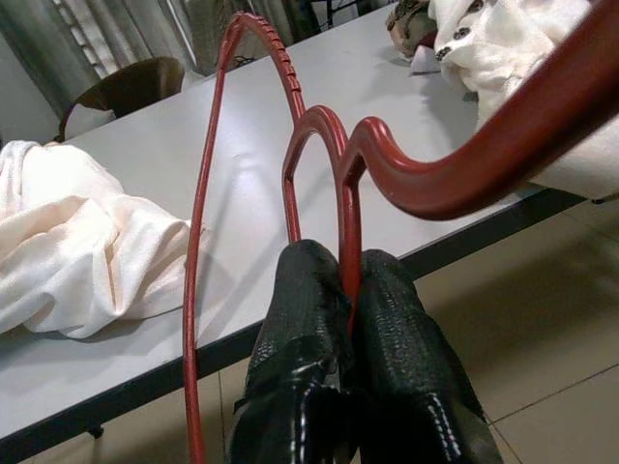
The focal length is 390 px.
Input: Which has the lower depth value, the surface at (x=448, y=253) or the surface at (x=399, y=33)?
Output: surface at (x=448, y=253)
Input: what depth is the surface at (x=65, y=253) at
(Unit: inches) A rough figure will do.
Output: 8
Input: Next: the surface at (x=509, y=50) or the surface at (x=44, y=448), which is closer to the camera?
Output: surface at (x=44, y=448)
